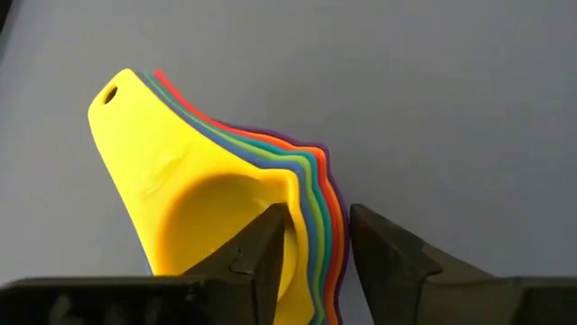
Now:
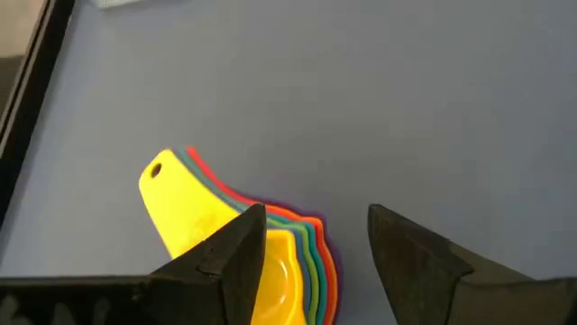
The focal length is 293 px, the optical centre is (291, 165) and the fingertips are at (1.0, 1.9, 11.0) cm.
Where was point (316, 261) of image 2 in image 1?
[320, 202]
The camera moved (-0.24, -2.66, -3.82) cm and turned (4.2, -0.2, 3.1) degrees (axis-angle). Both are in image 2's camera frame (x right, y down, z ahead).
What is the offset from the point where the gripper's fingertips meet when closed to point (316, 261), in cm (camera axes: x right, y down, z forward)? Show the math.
Match in image 1: (320, 202)
Lens distortion: small
Without the rotation = (320, 202) rotated by (-4.2, 0.2, -3.1) degrees = (324, 222)
Shift in y = 222 - 261 = -39 px
Pixels from centre = 222 - 165 = 57 px
Depth = (focal length · move down - pixels from centre · move ahead) / shift = (293 · (-2.66) - 57 · (-3.82)) / (-39) = (-779.38 - (-217.74)) / (-39) = -561.64 / (-39) = 14.4 cm
Right of the camera = (x - centre x) · depth / focal length = (316 - 291) · 14.4 / 293 = 1.2 cm
Down from the camera = (y - centre y) · depth / focal length = (261 - 165) · 14.4 / 293 = 4.7 cm
From the fingertips = (right, down, depth) - fingertips = (1.2, 4.7, 14.4) - (1.0, 1.9, 11.0) = (0.2, 2.8, 3.4) cm
Between the fingers? no
